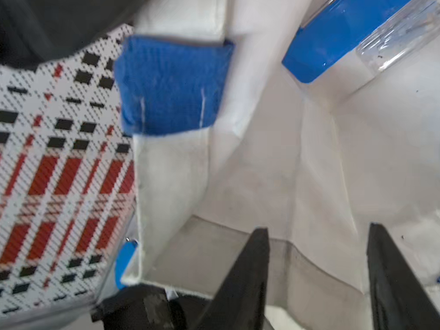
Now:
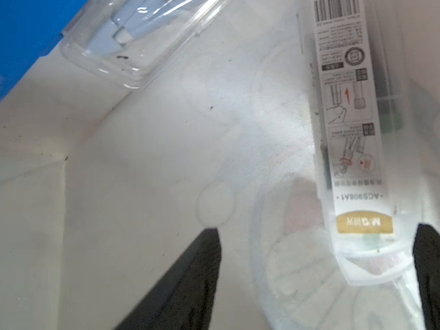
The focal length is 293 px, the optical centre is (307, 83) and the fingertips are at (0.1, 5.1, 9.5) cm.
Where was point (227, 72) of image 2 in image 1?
[430, 72]
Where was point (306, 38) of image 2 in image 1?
out of view
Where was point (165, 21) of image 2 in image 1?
[404, 41]
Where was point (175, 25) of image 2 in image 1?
[408, 44]
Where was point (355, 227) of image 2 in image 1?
out of view
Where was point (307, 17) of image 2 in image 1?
out of view
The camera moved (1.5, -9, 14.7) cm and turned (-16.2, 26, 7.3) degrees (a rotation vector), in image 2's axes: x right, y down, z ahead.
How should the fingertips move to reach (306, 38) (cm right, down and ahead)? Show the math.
Same point in image 1: out of view, so can't triangulate
Depth by eye ≈ 13.6 cm
Right of the camera = (x − centre x) × depth ÷ focal length = (306 − 307) × 13.6 ÷ 293 = 0.0 cm
Down from the camera = (y − centre y) × depth ÷ focal length = (38 − 83) × 13.6 ÷ 293 = -2.1 cm
From the fingertips = (right, down, depth) − fingertips = (0.0, -2.1, 13.6) − (0.1, 5.1, 9.5) = (-0.1, -7.2, 4.1) cm
Between the fingers? no
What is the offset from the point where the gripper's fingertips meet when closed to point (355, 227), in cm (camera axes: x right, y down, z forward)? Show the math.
Same point in image 1: out of view, so can't triangulate
Depth by eye ≈ 13.3 cm
Right of the camera ≈ 2.1 cm
Down from the camera ≈ 6.1 cm
From the fingertips = (right, down, depth) − fingertips = (2.1, 6.1, 13.3) − (0.1, 5.1, 9.5) = (2.0, 1.0, 3.8) cm
Between the fingers? no
